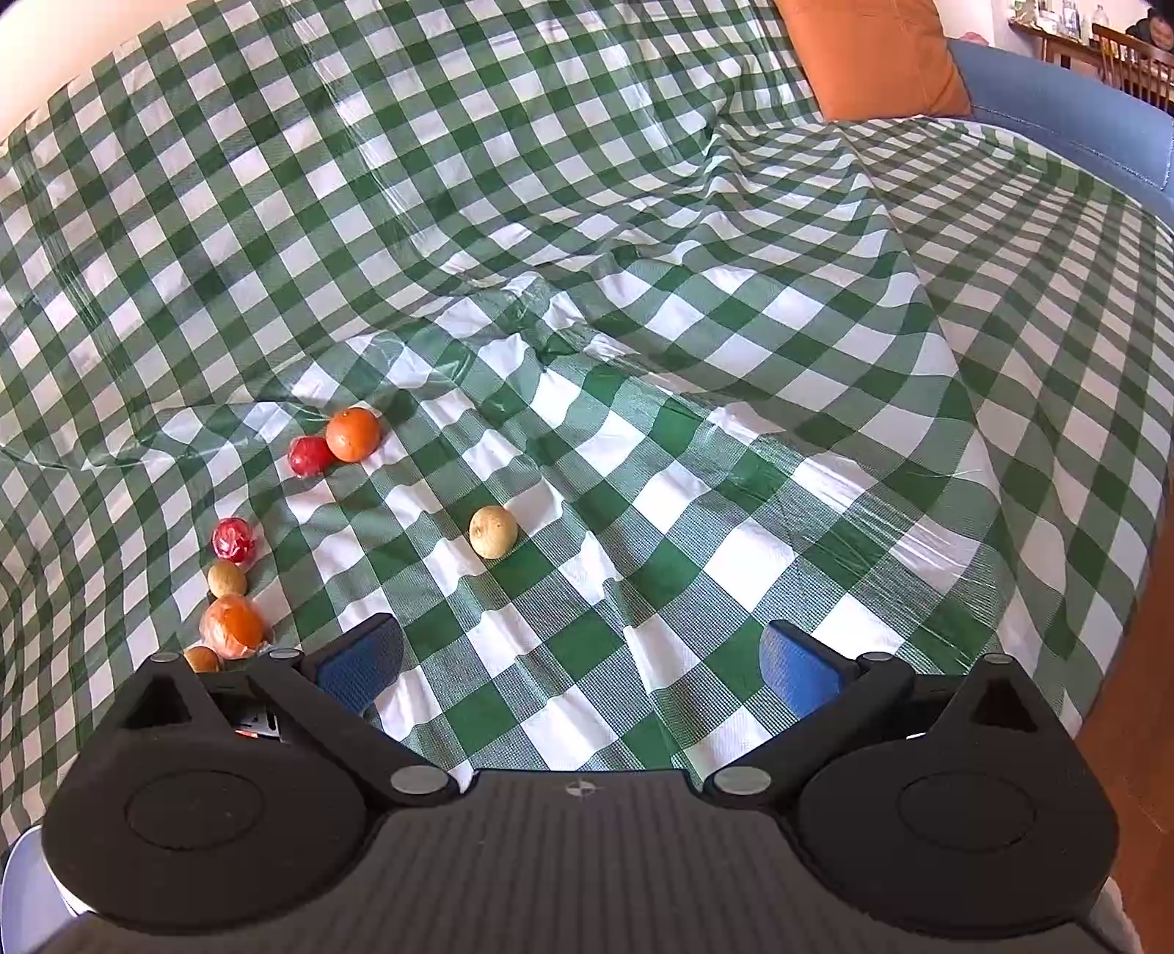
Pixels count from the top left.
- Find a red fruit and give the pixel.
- column 310, row 456
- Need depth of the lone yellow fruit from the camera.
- The lone yellow fruit sits about 269mm away.
